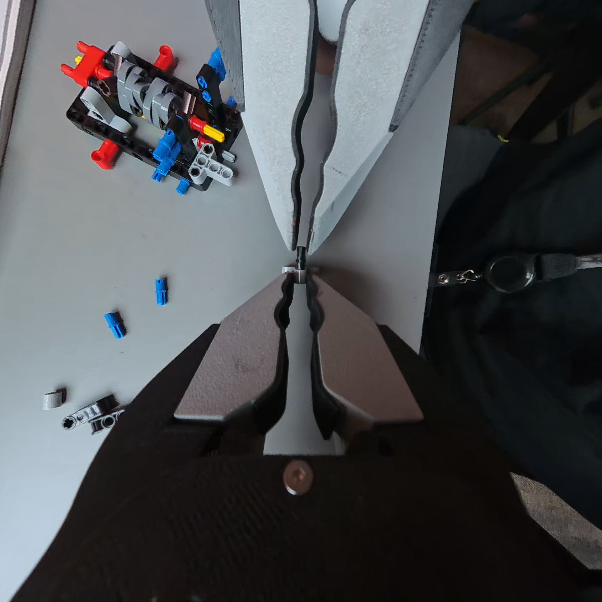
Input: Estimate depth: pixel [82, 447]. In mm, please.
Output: 144
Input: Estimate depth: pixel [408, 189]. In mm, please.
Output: 175
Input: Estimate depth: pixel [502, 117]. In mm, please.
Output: 968
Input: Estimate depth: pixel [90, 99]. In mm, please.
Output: 136
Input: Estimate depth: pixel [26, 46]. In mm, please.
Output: 161
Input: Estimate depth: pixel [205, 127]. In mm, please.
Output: 144
